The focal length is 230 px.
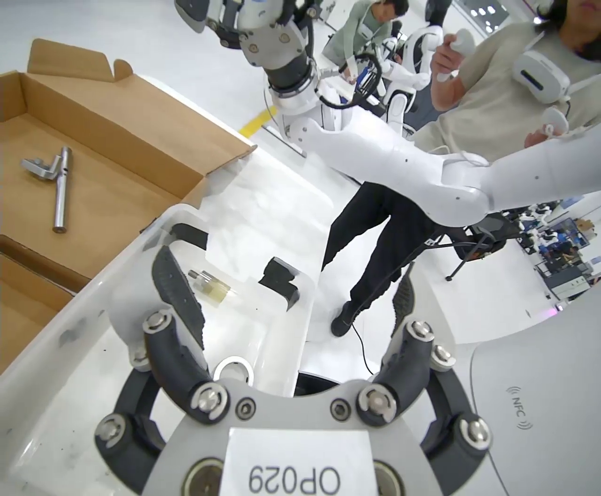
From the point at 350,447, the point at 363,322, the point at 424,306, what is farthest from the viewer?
the point at 363,322

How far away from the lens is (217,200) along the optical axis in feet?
1.367

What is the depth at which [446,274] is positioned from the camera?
2.440 metres

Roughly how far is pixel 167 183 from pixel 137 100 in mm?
229

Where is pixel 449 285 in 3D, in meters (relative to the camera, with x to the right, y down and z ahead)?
(1.664, 0.346, 2.331)

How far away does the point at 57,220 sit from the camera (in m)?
0.253

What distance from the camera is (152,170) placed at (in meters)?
0.347

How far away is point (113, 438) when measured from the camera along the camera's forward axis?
0.193 feet

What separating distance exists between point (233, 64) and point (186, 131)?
2.818 m

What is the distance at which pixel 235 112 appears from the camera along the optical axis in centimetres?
193.8

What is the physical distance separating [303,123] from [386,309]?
5.462 feet

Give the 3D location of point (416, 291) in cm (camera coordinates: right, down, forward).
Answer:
(5.4, 1.7, 9.6)

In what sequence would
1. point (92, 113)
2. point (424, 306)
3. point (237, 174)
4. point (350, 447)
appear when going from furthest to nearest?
point (237, 174)
point (92, 113)
point (424, 306)
point (350, 447)

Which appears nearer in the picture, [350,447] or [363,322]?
[350,447]

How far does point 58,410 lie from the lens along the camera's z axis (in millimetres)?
179

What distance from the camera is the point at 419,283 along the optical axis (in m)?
0.101

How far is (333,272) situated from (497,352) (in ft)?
4.422

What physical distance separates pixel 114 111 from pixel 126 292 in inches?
16.56

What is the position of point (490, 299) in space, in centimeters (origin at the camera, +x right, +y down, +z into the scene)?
(248.4, 57.9, 269.3)

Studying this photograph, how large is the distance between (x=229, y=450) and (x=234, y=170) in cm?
50.3

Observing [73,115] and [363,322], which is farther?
[363,322]

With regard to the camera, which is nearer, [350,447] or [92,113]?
[350,447]

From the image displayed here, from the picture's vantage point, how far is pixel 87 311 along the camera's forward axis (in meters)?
0.180
